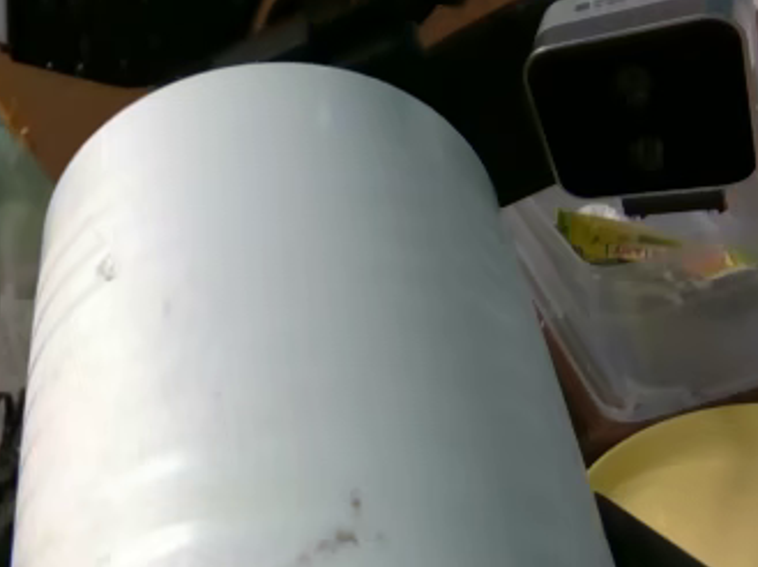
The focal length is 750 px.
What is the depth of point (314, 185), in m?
0.089
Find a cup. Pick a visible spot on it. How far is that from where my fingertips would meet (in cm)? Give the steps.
Where the fingertips would meet: pixel (286, 562), depth ≈ 9.5 cm
Cup: pixel (296, 406), depth ≈ 7.1 cm
Forward = object depth − fingertip depth = 7.1 − 9.5 = -2.4 cm
Right of the fingertips ≈ 0.1 cm
Down from the fingertips ≈ -2.3 cm
Straight-line distance = √(forward² + right² + down²) = √((-2.4)² + 0.1² + (-2.3)²) = 3.3 cm
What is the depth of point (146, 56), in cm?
23.6
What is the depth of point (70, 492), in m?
0.075
